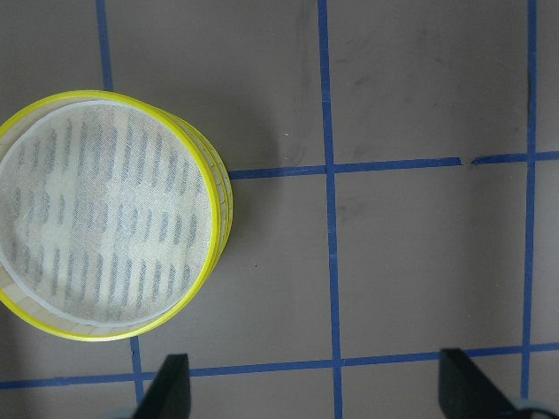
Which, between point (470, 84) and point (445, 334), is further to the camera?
point (445, 334)

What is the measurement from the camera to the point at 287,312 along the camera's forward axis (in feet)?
1.62

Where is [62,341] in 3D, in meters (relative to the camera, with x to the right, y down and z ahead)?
(-0.261, 0.159, 0.495)

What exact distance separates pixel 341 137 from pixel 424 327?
9.97 inches

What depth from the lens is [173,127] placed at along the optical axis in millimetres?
339

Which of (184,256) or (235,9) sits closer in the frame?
(184,256)

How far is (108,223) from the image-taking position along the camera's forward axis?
15.32 inches

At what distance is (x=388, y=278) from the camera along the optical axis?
491mm

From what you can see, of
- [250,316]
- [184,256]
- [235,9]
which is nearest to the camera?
[184,256]

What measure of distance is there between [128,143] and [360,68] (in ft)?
0.86

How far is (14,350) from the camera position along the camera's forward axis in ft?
1.62

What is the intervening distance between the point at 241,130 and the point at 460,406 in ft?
1.25

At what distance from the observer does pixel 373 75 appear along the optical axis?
45.7cm

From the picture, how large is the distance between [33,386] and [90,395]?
71 mm

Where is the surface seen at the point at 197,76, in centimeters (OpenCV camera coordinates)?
(-9.1, -14.8, 45.4)

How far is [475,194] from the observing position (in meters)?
0.48

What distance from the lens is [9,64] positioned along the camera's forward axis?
0.45 meters

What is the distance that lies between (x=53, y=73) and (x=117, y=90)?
71mm

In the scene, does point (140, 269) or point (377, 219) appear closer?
point (140, 269)

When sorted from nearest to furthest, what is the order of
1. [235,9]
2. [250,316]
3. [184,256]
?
[184,256]
[235,9]
[250,316]

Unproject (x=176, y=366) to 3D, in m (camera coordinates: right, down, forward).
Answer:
(-0.034, 0.051, 0.134)

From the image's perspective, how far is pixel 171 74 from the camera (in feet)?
1.49

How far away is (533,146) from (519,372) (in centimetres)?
28.3
